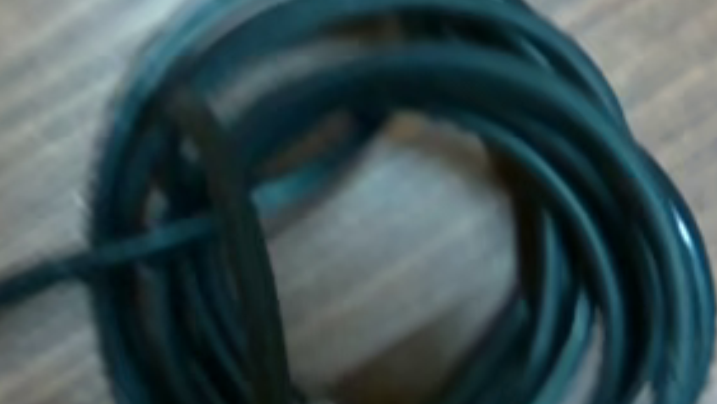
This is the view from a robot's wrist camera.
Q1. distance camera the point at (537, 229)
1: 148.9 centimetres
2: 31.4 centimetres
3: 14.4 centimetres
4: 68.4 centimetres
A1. 3

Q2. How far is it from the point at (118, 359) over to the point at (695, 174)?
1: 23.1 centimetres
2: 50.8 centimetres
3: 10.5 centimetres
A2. 3

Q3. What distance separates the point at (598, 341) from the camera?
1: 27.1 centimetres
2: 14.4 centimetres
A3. 2

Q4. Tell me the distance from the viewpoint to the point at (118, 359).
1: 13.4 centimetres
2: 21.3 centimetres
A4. 1

